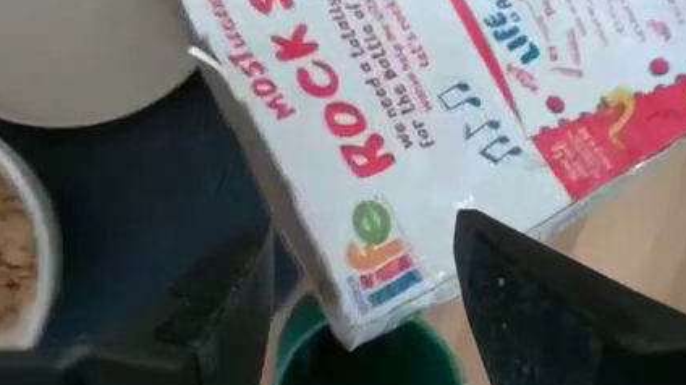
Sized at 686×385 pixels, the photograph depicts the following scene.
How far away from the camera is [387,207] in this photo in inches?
7.65

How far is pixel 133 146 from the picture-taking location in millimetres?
286

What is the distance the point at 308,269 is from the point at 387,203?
0.123 ft

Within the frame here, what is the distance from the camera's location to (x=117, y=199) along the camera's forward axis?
287mm

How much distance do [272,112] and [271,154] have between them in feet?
0.050

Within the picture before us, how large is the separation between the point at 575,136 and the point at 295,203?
0.411 feet

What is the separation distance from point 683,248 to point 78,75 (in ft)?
1.251

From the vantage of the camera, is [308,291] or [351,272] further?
[308,291]

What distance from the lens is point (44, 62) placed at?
0.271 meters

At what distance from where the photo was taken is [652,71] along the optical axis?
24.3 cm

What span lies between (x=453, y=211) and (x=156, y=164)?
17.2cm

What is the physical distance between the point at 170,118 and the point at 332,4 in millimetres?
132

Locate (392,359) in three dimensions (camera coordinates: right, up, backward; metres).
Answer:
(0.024, -0.085, -0.275)

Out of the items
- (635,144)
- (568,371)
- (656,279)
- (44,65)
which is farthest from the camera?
(656,279)

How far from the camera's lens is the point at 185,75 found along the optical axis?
0.278 meters

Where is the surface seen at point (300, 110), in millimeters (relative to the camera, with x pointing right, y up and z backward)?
(-16, 30, -189)

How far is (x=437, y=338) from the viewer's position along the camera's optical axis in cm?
22.7

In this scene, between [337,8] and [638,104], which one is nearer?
[337,8]

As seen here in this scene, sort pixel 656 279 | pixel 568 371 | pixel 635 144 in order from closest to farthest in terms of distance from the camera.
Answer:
pixel 568 371, pixel 635 144, pixel 656 279

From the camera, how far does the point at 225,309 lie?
6.9 centimetres

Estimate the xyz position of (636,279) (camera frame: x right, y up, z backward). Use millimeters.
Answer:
(183, -54, -345)

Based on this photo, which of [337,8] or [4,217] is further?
[4,217]

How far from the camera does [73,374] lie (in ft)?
0.115
